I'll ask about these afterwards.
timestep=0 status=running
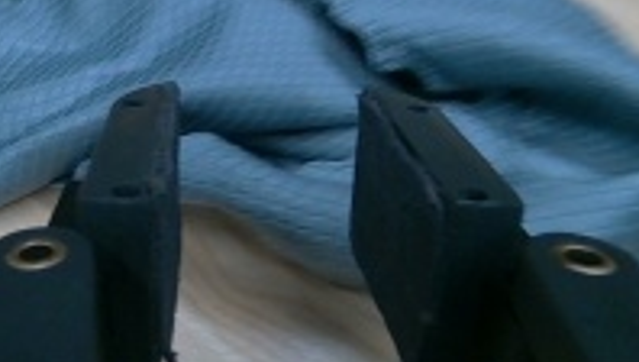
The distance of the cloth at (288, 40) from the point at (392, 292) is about 8 cm.
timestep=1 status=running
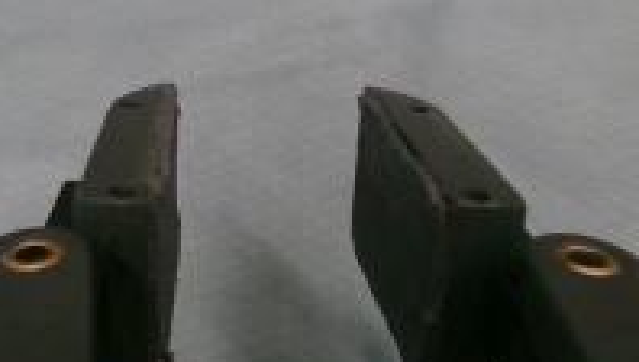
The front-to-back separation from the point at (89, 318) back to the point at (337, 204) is 8 cm.
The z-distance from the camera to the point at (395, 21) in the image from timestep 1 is 16 cm.
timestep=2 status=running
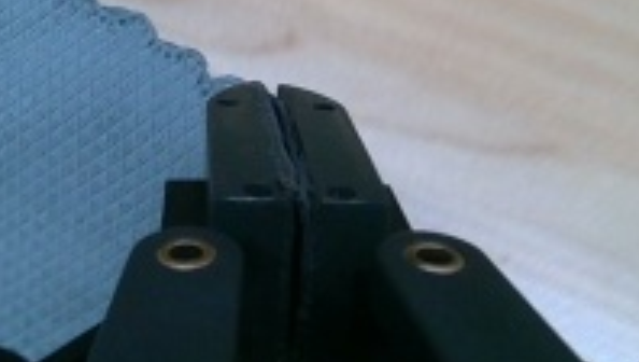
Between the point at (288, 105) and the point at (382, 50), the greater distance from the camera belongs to the point at (382, 50).
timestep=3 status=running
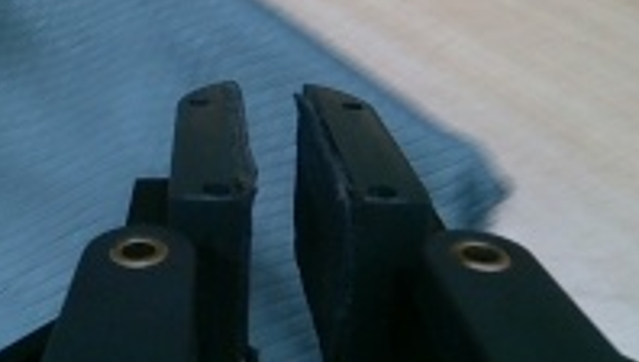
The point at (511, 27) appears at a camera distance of 16 cm.
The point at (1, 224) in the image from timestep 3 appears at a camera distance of 12 cm.
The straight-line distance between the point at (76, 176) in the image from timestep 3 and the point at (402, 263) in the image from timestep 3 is 8 cm.
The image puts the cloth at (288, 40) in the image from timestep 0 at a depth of 15 cm.
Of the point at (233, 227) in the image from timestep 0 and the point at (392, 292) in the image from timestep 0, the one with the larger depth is the point at (233, 227) in the image from timestep 0.
